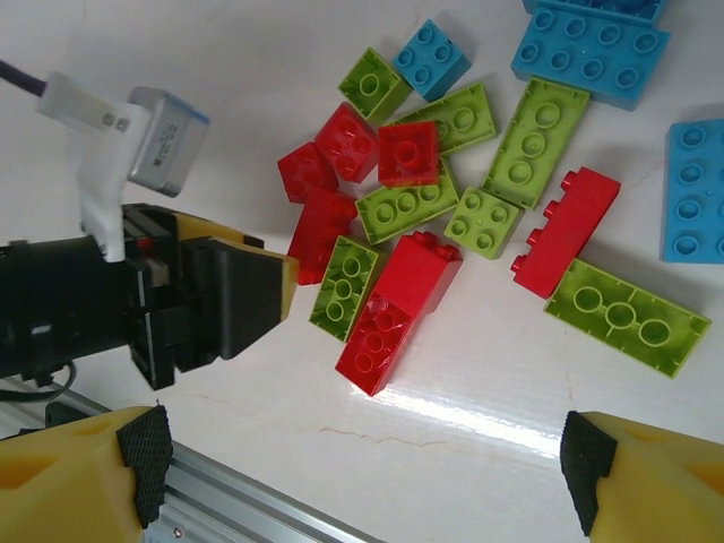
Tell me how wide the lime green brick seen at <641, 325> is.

0.030 m

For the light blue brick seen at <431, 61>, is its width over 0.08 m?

no

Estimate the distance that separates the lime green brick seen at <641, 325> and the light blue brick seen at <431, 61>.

0.178 m

